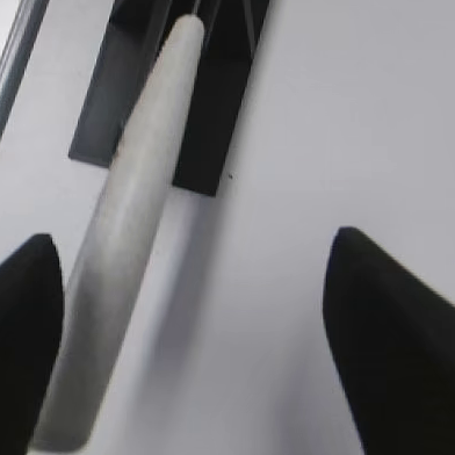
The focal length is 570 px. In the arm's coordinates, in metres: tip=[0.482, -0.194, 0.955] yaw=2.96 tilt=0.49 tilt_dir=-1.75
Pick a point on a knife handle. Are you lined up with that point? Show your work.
Knife handle: pixel (125, 251)
Spot straight below the gripper: (192, 229)
Error right in the picture ≈ -0.019 m
Error up in the picture ≈ 0.004 m
Picture right, in the arm's axes = (cos(yaw), sin(yaw)) = (cos(2.96), sin(2.96)) = (-0.984, 0.181)
Picture up, in the arm's axes = (-sin(yaw), cos(yaw)) = (-0.181, -0.984)
Move = error right · picture right + error up · picture up = -0.019 · (-0.984, 0.181) + 0.004 · (-0.181, -0.984) = (0.018, -0.007) m
New position = tip + move = (0.482, -0.194) + (0.018, -0.007) = (0.500, -0.201) m
Distance to move = √(0.018² + (-0.007)²) = 0.019 m
Lined up (within 0.02 m)? 0.019 < 0.02, so yes
